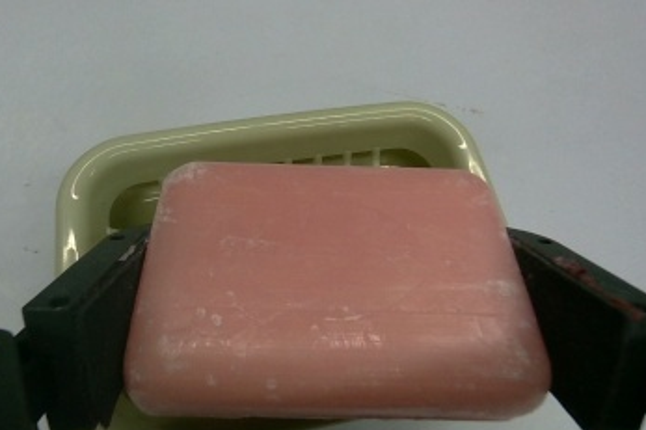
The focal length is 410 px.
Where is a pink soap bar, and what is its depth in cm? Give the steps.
Position in the image: (334, 302)
Endpoints: (139, 288), (526, 294)
Size in pixels = sqrt((526 - 139)^2 + (294 - 288)^2) = 387 px
Actual size ≈ 7.2 cm
Distance = focal length * actual size / size in pixels = 410 * 7.2 / 387 = 7.6 cm
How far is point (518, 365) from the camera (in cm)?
6.7
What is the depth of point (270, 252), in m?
0.076
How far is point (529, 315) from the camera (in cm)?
7.3
